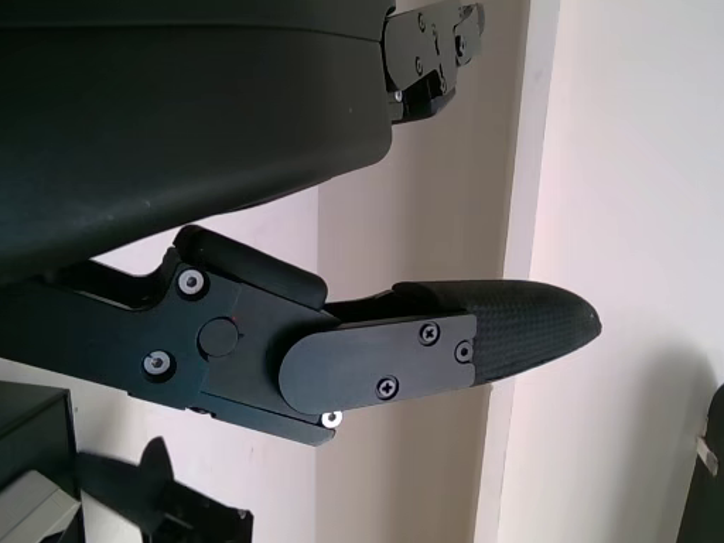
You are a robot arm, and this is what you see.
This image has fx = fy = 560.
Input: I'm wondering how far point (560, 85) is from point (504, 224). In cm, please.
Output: 14.1cm
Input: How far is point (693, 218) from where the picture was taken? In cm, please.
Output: 57.2cm
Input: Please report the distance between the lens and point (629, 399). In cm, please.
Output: 63.7cm
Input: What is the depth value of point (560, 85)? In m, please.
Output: 0.532m
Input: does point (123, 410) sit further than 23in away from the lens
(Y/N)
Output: N
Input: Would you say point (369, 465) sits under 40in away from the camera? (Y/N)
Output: Y
